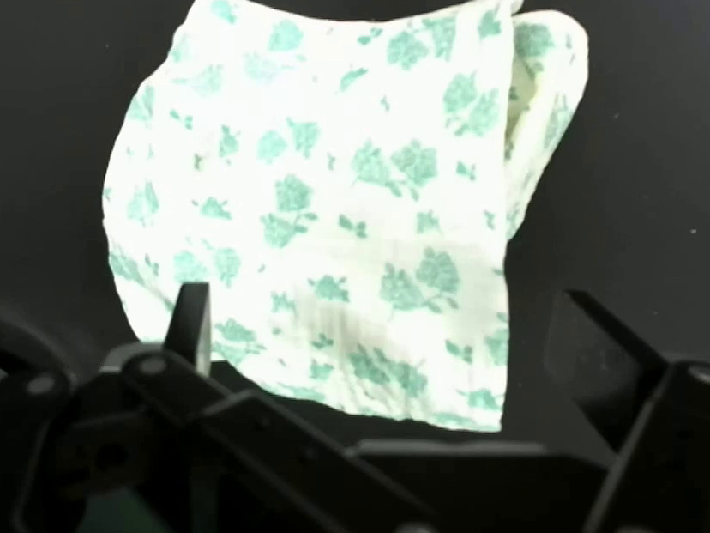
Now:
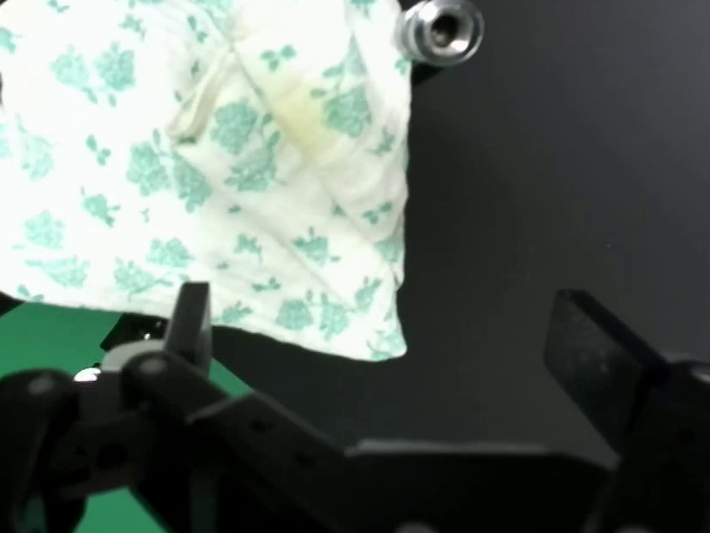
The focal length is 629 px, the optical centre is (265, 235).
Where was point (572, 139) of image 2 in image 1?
out of view
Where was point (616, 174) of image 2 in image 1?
out of view
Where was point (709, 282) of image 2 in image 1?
out of view
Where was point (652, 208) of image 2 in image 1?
out of view
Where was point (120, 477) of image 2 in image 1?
on the gripper
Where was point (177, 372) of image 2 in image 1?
on the gripper
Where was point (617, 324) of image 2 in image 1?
on the gripper
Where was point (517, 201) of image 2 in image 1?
out of view
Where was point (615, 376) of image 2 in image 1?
on the gripper
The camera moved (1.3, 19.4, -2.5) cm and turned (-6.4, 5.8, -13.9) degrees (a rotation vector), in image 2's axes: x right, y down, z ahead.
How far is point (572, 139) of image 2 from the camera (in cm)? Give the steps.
Match in image 1: out of view, so can't triangulate
Estimated depth ≈ 32.6 cm
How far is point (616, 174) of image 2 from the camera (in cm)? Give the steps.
Match in image 1: out of view, so can't triangulate
Estimated depth ≈ 32.9 cm
